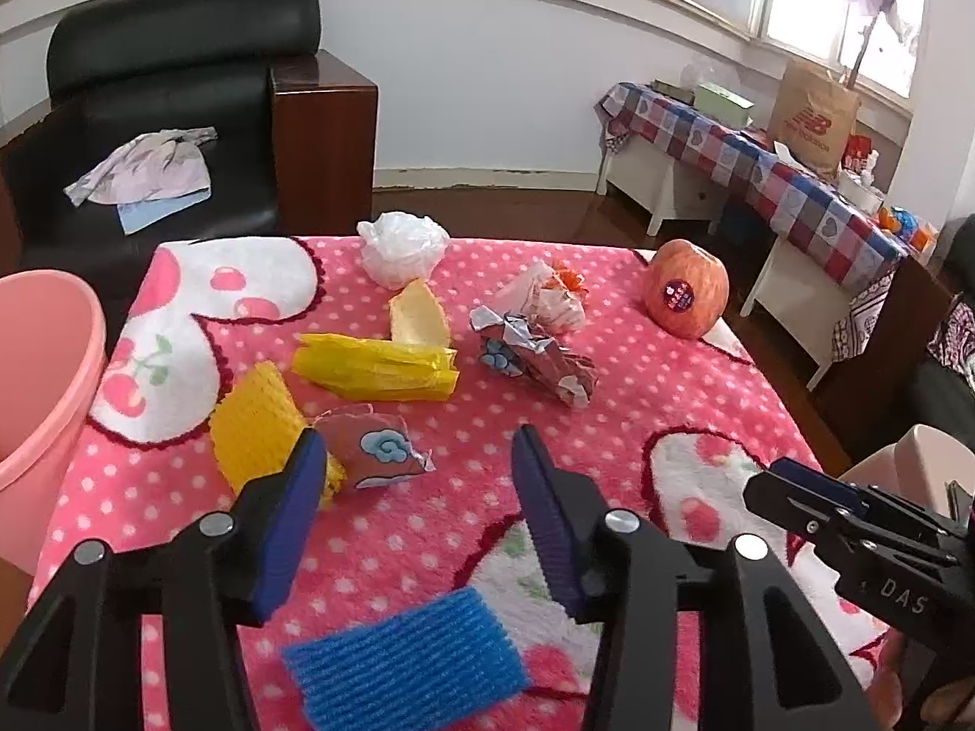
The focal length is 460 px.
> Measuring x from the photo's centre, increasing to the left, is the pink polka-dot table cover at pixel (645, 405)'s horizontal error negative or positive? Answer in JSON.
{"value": "negative"}
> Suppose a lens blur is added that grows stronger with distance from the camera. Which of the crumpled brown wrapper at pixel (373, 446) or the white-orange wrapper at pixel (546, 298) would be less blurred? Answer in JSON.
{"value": "the crumpled brown wrapper"}
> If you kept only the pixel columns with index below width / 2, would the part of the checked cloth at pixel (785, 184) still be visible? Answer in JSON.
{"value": "no"}
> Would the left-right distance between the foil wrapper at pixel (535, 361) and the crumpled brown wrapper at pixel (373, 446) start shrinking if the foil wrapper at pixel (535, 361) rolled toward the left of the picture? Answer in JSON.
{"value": "yes"}
